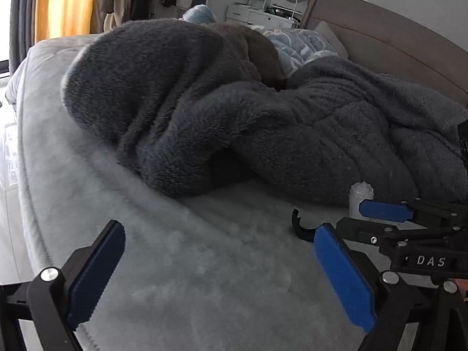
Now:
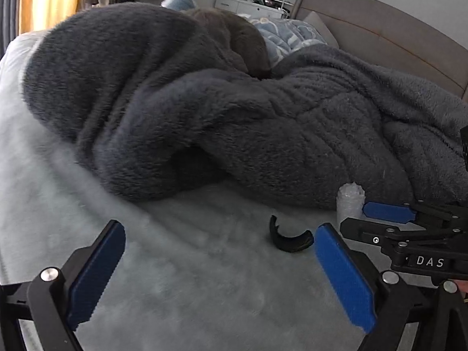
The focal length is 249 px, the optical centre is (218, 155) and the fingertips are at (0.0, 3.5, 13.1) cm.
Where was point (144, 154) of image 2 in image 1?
[190, 153]
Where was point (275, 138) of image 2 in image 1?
[297, 141]
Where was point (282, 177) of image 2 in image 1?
[303, 175]
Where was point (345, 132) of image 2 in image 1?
[355, 137]
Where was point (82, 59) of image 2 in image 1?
[128, 69]
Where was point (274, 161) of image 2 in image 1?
[297, 161]
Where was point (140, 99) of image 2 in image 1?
[184, 106]
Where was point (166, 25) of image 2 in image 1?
[199, 40]
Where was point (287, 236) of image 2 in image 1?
[307, 228]
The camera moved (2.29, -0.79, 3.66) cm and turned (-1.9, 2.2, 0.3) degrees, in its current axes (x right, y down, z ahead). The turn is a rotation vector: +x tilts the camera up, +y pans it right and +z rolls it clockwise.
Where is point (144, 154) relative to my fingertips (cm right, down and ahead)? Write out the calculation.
Same point in image 1: (190, 153)
Lens distortion: small
With the camera's turn undone = (190, 153) rotated by (1.9, -2.2, -0.3) degrees = (180, 145)
Shift in x = 180 − 144 = 36 px
Pixels from centre = 180 − 218 = -38 px
Depth = (focal length × move right − pixels from centre × move ahead) / shift = (249 × 2.29 − (-38) × 3.66) / 36 = (570.21 − (-139.08)) / 36 = 709.29 / 36 = 19.7 cm
Right of the camera = (x − centre x) × depth / focal length = (144 − 218) × 19.7 / 249 = -5.9 cm
Down from the camera = (y − centre y) × depth / focal length = (154 − 155) × 19.7 / 249 = -0.1 cm
From the fingertips = (right, down, depth) − fingertips = (-5.9, -0.1, 19.7) − (0.0, 3.5, 13.1) = (-5.9, -3.6, 6.6) cm
Between the fingers? no
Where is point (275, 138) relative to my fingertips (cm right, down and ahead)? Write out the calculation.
Same point in image 1: (297, 141)
Lens distortion: too large to triangulate
Depth ≈ 22.9 cm
Right of the camera ≈ 5.4 cm
Down from the camera ≈ -1.6 cm
From the fingertips = (right, down, depth) − fingertips = (5.4, -1.6, 22.9) − (0.0, 3.5, 13.1) = (5.4, -5.1, 9.8) cm
Between the fingers? no
